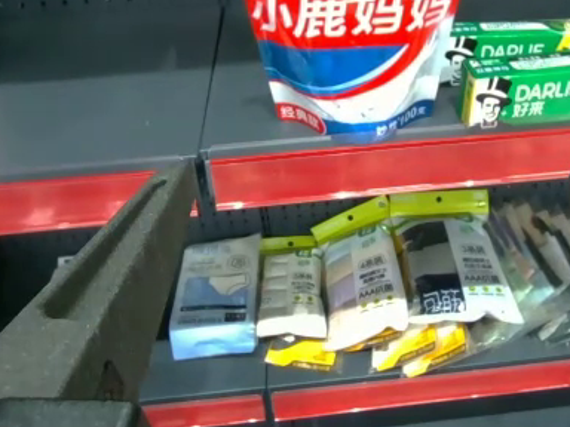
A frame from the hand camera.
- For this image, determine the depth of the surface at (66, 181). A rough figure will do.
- 398 millimeters.
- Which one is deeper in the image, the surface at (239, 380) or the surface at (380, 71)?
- The surface at (239, 380).
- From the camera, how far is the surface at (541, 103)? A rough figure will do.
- 348 millimeters.
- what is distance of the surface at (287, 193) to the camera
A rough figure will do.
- 411 millimeters.
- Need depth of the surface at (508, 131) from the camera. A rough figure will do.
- 364 millimeters.
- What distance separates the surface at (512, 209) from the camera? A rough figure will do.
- 817 millimeters.
